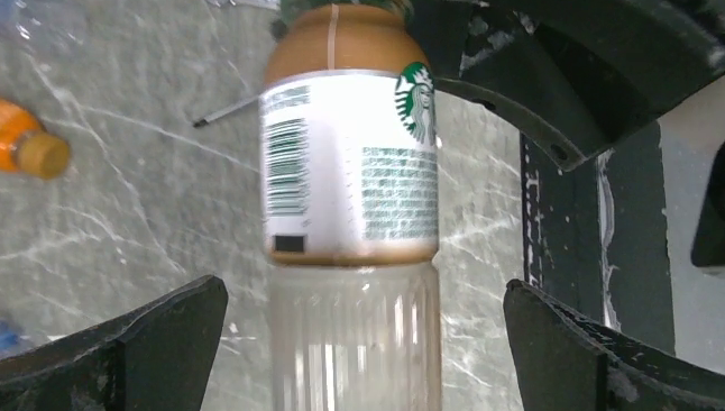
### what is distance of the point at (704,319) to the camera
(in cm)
About 38.2 centimetres

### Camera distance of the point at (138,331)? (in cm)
About 9.9 centimetres

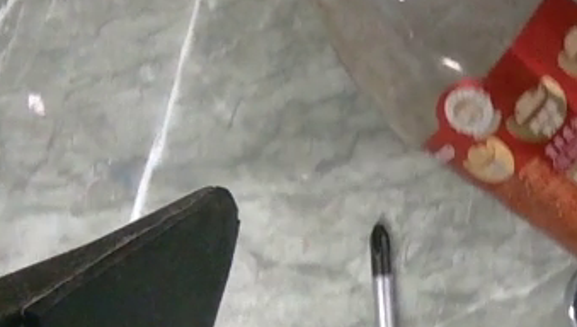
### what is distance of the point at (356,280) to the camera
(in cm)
About 22.4 centimetres

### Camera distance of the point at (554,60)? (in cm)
About 15.8 centimetres

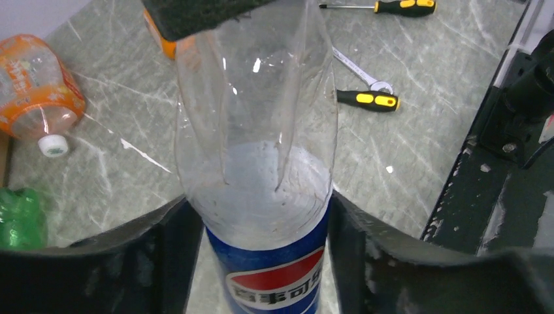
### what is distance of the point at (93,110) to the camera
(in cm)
About 44.6 centimetres

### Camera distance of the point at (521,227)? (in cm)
About 35.4 centimetres

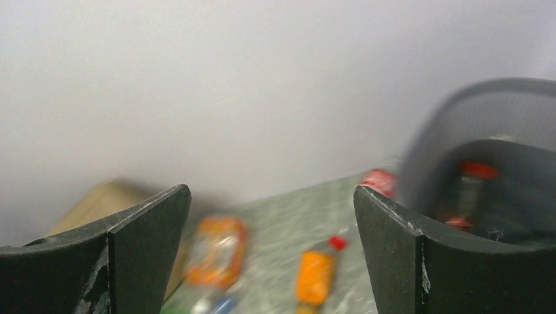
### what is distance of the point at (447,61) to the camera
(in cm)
About 46.7 centimetres

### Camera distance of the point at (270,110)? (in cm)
About 52.4 centimetres

